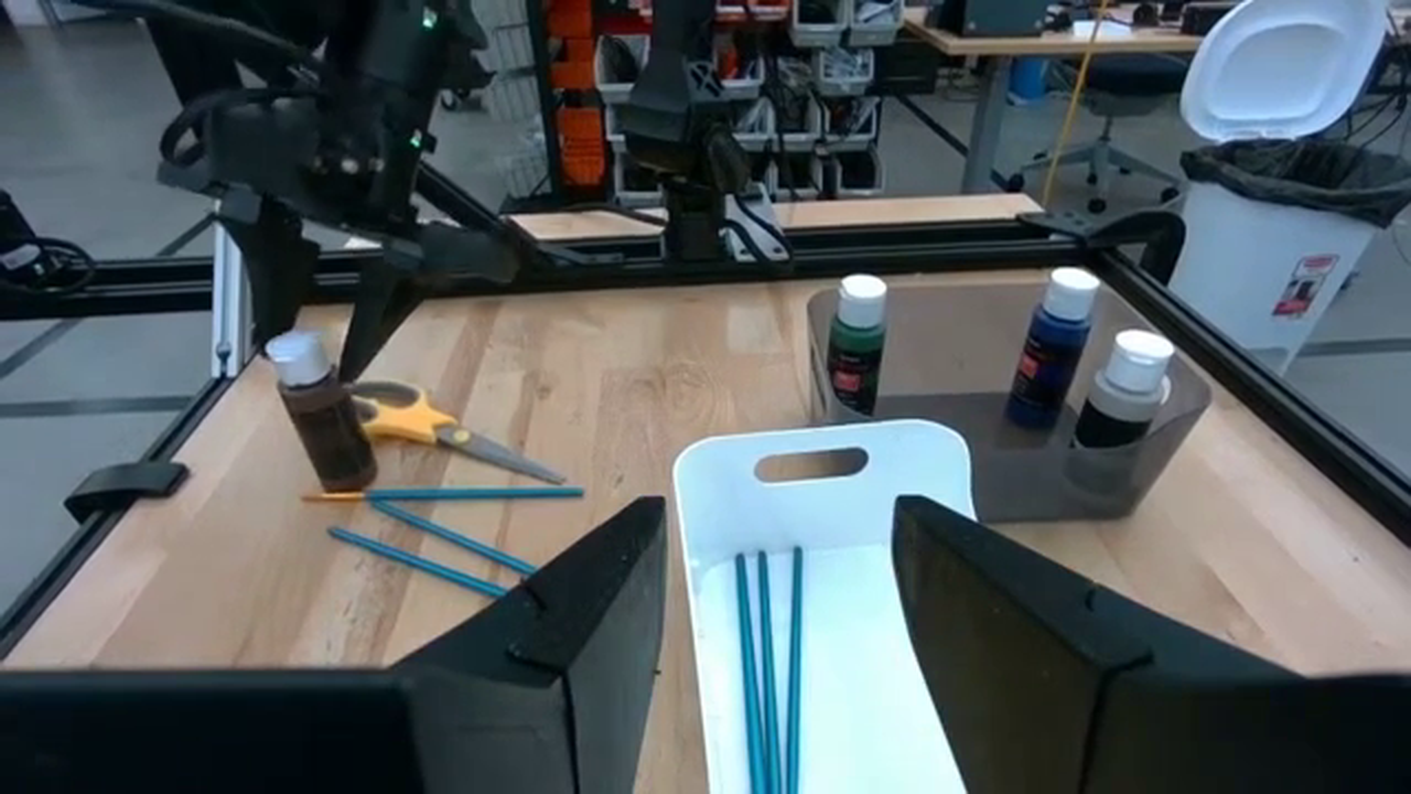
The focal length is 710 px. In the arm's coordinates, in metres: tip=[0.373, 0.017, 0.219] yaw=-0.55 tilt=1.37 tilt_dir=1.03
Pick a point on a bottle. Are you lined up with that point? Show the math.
Bottle: pixel (331, 431)
Spot straight below the gripper: below the image
Offset right in the image ≈ -0.235 m
Offset up in the image ≈ 0.253 m
Image right, in the arm's axes = (cos(yaw), sin(yaw)) = (cos(-0.55), sin(-0.55)) = (0.853, -0.523)
Image up, in the arm's axes = (-sin(yaw), cos(yaw)) = (0.523, 0.853)
Move = offset right · image right + offset up · image up = -0.235 · (0.853, -0.523) + 0.253 · (0.523, 0.853) = (-0.068, 0.339) m
New position = tip + move = (0.373, 0.017) + (-0.068, 0.339) = (0.305, 0.356) m
Length of the move = √((-0.068)² + 0.339²) = 0.346 m
Lined up (within 0.02 m)? 0.346 ≥ 0.02, so no
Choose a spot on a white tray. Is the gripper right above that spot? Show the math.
White tray: pixel (821, 578)
Spot straight below the gripper: below the image
Offset right in the image ≈ 0.039 m
Offset up in the image ≈ 0.181 m
Image right, in the arm's axes = (cos(yaw), sin(yaw)) = (cos(-0.55), sin(-0.55)) = (0.853, -0.523)
Image up, in the arm's axes = (-sin(yaw), cos(yaw)) = (0.523, 0.853)
Move = offset right · image right + offset up · image up = 0.039 · (0.853, -0.523) + 0.181 · (0.523, 0.853) = (0.128, 0.134) m
New position = tip + move = (0.373, 0.017) + (0.128, 0.134) = (0.501, 0.151) m
Length of the move = √(0.128² + 0.134²) = 0.185 m
Lined up (within 0.02 m)? 0.185 ≥ 0.02, so no
